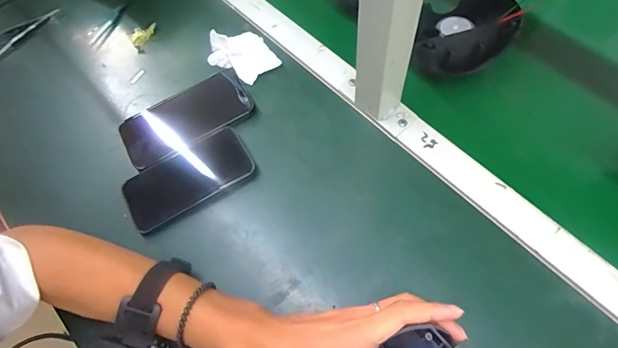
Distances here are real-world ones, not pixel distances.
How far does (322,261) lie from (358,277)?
0.040m

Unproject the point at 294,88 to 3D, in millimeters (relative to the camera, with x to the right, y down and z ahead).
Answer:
(-19, -109, 505)

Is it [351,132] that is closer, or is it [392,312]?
[392,312]

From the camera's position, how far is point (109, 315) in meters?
0.359

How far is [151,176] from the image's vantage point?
461 millimetres

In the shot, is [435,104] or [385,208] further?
[435,104]

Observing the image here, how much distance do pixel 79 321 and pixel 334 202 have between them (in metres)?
0.277

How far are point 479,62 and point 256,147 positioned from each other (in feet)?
0.936

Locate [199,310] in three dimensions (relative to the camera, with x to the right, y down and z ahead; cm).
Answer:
(-9.3, 11.6, 33.6)

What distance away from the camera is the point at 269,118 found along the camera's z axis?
1.615 feet

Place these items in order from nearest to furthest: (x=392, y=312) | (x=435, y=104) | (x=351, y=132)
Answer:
(x=392, y=312)
(x=351, y=132)
(x=435, y=104)

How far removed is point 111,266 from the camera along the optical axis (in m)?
0.359

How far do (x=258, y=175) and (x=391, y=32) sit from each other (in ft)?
0.697

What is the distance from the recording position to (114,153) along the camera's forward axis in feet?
1.581

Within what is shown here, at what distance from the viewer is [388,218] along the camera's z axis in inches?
16.47

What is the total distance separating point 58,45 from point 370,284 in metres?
0.551

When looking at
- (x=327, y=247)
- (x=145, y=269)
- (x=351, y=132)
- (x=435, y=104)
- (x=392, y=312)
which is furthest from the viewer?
(x=435, y=104)

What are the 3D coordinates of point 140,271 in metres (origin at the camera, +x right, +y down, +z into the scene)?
(-0.153, 0.089, 0.359)

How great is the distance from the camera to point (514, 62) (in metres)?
0.543

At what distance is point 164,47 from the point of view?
1.840 ft

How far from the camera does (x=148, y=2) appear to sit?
592 millimetres

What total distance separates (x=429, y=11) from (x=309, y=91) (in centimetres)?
17.3
